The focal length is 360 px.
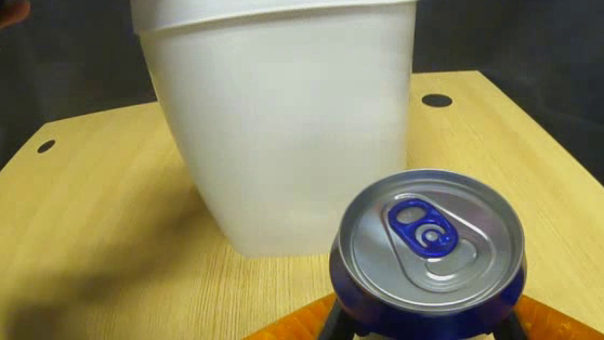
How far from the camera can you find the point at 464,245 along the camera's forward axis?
8.7cm

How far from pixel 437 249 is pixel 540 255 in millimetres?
254

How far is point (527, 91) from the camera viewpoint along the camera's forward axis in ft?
1.896

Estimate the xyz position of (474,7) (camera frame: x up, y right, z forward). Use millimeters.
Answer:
(339, 291, 504)

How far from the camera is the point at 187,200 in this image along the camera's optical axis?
1.357 ft

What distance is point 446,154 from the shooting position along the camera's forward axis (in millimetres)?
405

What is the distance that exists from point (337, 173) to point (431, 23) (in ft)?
1.509

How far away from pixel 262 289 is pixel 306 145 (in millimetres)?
156

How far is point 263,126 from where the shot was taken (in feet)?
0.763

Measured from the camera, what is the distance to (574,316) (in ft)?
0.639

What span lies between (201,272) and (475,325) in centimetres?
28.8

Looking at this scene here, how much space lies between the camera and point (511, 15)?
0.504 metres

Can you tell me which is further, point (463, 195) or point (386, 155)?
point (386, 155)

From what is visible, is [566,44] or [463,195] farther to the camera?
[566,44]

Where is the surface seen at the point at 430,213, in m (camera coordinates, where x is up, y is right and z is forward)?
(-0.015, 0.036, 0.093)

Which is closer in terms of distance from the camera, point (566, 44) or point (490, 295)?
point (490, 295)

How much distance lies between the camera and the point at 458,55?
58.9 centimetres
